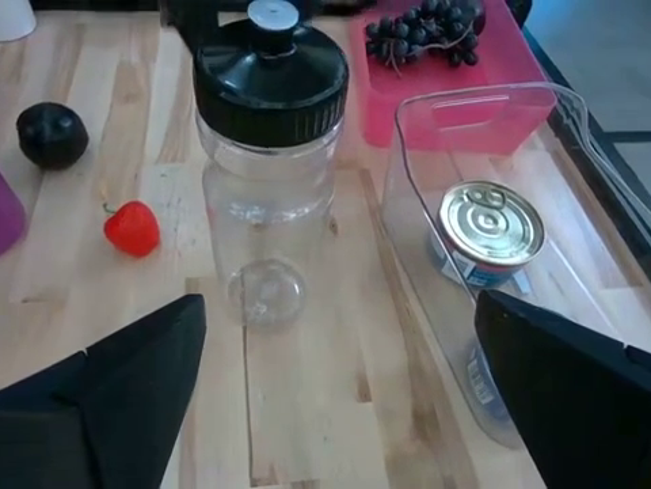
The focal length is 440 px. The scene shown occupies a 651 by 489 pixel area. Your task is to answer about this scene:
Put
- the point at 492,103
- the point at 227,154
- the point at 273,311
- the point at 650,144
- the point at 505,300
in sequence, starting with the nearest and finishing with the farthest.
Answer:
1. the point at 505,300
2. the point at 227,154
3. the point at 273,311
4. the point at 492,103
5. the point at 650,144

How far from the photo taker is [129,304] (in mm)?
331

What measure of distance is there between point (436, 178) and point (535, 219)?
0.11 m

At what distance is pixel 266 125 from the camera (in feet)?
0.64

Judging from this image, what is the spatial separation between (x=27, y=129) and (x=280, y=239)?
268mm

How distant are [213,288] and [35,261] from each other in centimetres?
14.4

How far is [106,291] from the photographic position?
0.34 m

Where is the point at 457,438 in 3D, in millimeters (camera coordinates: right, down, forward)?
(90, 132, 304)

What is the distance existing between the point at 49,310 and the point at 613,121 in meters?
2.30

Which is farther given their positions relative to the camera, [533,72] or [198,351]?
[533,72]

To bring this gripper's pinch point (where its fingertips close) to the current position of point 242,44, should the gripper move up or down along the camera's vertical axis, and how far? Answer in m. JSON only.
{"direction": "up", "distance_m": 0.109}

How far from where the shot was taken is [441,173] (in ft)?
1.48

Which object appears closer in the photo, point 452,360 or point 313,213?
point 313,213

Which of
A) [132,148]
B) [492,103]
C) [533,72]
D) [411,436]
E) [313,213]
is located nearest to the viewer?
[313,213]

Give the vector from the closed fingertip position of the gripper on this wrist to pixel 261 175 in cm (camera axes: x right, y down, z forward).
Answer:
(-4.0, -5.3, 11.6)

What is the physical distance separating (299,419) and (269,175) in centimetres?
17.1

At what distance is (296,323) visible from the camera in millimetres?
339

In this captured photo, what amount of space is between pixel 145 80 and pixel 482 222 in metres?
0.39

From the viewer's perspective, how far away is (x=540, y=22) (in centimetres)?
243.4

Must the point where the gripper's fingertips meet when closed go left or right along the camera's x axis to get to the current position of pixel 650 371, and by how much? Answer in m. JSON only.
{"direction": "right", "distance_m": 0.043}

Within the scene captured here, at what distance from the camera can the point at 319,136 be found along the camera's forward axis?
212 mm

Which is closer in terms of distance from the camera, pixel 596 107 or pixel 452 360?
pixel 452 360

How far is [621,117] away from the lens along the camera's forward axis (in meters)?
2.00

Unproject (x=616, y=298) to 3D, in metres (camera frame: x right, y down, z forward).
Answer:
(0.249, 0.046, 0.385)

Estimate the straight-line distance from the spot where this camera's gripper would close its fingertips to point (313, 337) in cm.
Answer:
23.2

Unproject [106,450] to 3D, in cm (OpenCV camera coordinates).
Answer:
(-3.2, 3.0, 6.3)

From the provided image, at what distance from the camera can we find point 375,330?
343mm
